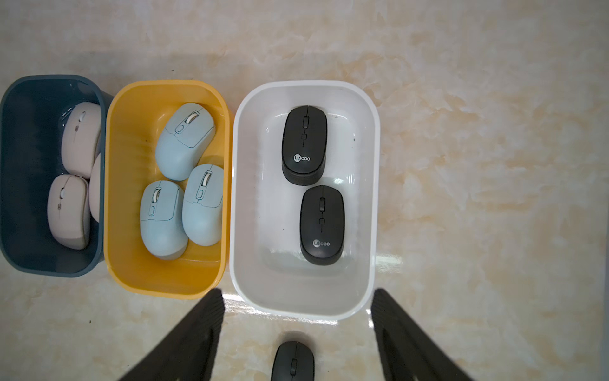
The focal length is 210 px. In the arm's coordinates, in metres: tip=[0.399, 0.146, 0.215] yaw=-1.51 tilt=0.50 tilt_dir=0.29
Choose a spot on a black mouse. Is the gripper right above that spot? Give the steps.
Black mouse: at (305, 130)
Going straight down, the gripper lands at: (315, 229)
Error right in the image ~ -0.015 m
Error up in the image ~ 0.118 m
Image right, in the arm's axes = (cos(yaw), sin(yaw)) = (cos(-1.51), sin(-1.51)) = (0.061, -0.998)
Image up, in the arm's axes = (-sin(yaw), cos(yaw)) = (0.998, 0.061)
Move = error right * image right + error up * image up = -0.015 * (0.061, -0.998) + 0.118 * (0.998, 0.061) = (0.117, 0.022) m
Goal = tip + move = (0.399, 0.146) + (0.117, 0.022) = (0.516, 0.168) m
Distance to move = sqrt(0.117**2 + 0.022**2) = 0.119 m
Lined up (within 0.02 m)? 0.119 >= 0.02, so no
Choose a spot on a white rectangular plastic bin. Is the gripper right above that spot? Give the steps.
White rectangular plastic bin: at (286, 286)
Going straight down, the gripper lands at: (315, 229)
Error right in the image ~ -0.040 m
Error up in the image ~ -0.076 m
Image right, in the arm's axes = (cos(yaw), sin(yaw)) = (cos(-1.51), sin(-1.51)) = (0.061, -0.998)
Image up, in the arm's axes = (-sin(yaw), cos(yaw)) = (0.998, 0.061)
Move = error right * image right + error up * image up = -0.040 * (0.061, -0.998) + (-0.076) * (0.998, 0.061) = (-0.078, 0.035) m
Goal = tip + move = (0.399, 0.146) + (-0.078, 0.035) = (0.321, 0.181) m
Distance to move = sqrt((-0.078)**2 + 0.035**2) = 0.085 m
Lined up (within 0.02 m)? 0.085 >= 0.02, so no
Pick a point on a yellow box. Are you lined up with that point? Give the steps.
Yellow box: at (147, 102)
Going straight down, the gripper lands at: (315, 229)
Error right in the image ~ -0.231 m
Error up in the image ~ 0.155 m
Image right, in the arm's axes = (cos(yaw), sin(yaw)) = (cos(-1.51), sin(-1.51)) = (0.061, -0.998)
Image up, in the arm's axes = (-sin(yaw), cos(yaw)) = (0.998, 0.061)
Move = error right * image right + error up * image up = -0.231 * (0.061, -0.998) + 0.155 * (0.998, 0.061) = (0.141, 0.240) m
Goal = tip + move = (0.399, 0.146) + (0.141, 0.240) = (0.540, 0.386) m
Distance to move = sqrt(0.141**2 + 0.240**2) = 0.278 m
Lined up (within 0.02 m)? 0.278 >= 0.02, so no
